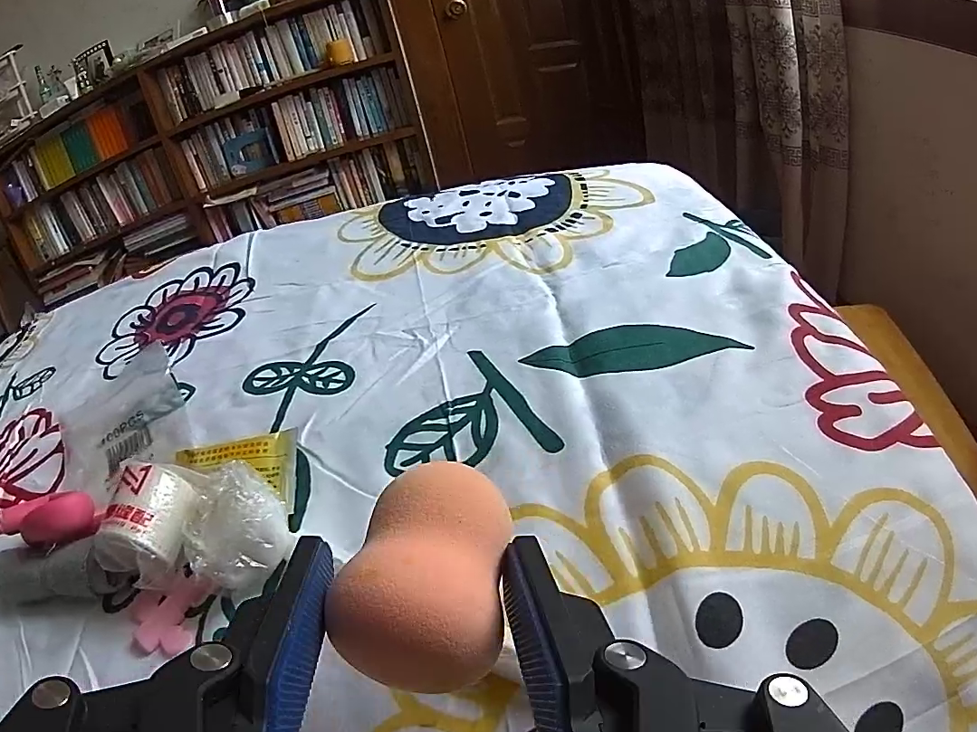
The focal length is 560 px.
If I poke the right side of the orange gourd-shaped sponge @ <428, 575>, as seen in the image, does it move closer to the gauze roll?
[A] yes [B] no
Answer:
[A]
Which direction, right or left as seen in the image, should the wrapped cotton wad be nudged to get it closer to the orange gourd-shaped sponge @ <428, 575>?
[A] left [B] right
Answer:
[B]
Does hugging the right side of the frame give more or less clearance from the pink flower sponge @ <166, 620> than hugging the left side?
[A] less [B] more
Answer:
[B]
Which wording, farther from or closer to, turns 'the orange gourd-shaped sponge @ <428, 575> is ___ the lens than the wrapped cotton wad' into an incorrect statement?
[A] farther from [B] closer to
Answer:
[A]
